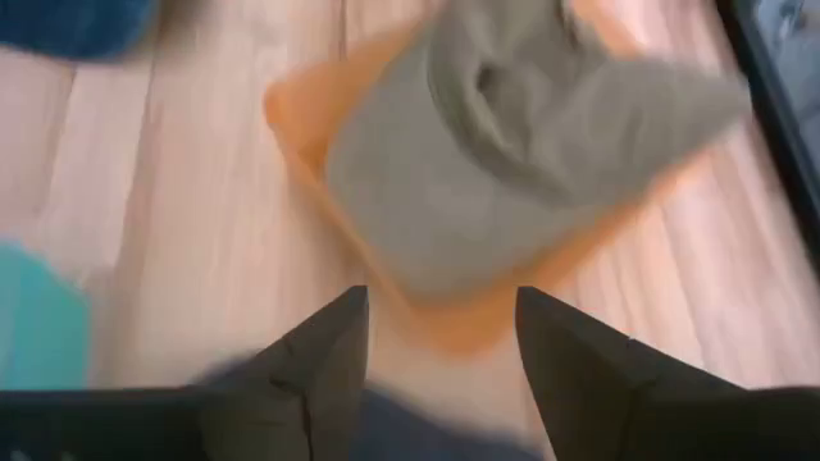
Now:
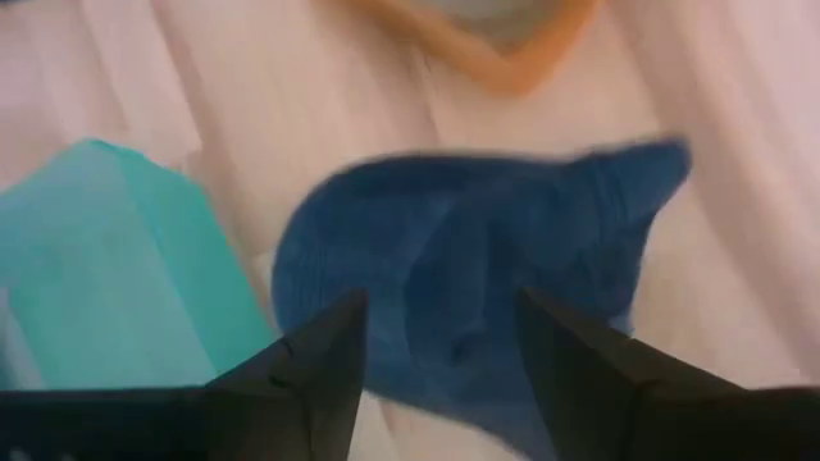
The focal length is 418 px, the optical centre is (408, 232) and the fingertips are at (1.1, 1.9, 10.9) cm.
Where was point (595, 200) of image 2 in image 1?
out of view
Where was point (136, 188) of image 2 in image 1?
[25, 288]
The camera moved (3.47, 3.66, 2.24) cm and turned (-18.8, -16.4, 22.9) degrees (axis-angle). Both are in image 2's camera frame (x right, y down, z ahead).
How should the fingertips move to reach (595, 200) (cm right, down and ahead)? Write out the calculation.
In image 1: out of view, so can't triangulate
Estimated depth ≈ 17.2 cm
Right of the camera = (x − centre x) × depth ÷ focal length = (595 − 408) × 17.2 ÷ 418 = 7.7 cm
Down from the camera = (y − centre y) × depth ÷ focal length = (200 − 232) × 17.2 ÷ 418 = -1.3 cm
Offset = (right, down, depth) − fingertips = (7.7, -1.3, 17.2) − (1.1, 1.9, 10.9) = (6.6, -3.2, 6.3) cm
Is that point where the fingertips would close? no
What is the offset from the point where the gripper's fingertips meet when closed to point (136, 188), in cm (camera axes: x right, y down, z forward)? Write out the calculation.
In image 1: (25, 288)
Lens distortion: small
Without the rotation = (25, 288) rotated by (18.8, 16.4, -22.9) degrees = (225, 250)
Disparity in x = 225 − 136 = 89 px
Pixels from centre = 225 − 408 = -183 px
Depth = (focal length × move right − pixels from centre × move ahead) ÷ disparity = (418 × 3.47 − (-183) × 2.24) ÷ 89 = (1450.46 − (-409.92)) ÷ 89 = 1860.38 ÷ 89 = 20.9 cm
Right of the camera ≈ -13.8 cm
Down from the camera ≈ -2.2 cm
Offset = (right, down, depth) − fingertips = (-13.8, -2.2, 20.9) − (1.1, 1.9, 10.9) = (-14.9, -4.1, 10.0) cm
Is that point where the fingertips would close? no
